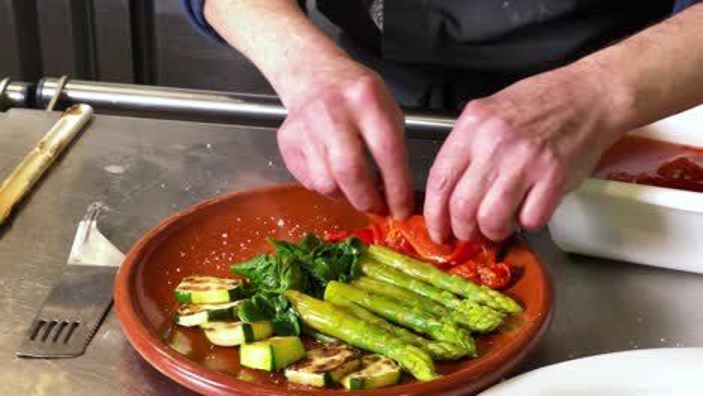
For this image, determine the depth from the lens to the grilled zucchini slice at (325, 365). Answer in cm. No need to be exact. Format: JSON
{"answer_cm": 99}
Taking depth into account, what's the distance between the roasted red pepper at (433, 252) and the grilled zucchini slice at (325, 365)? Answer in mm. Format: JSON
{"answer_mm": 170}
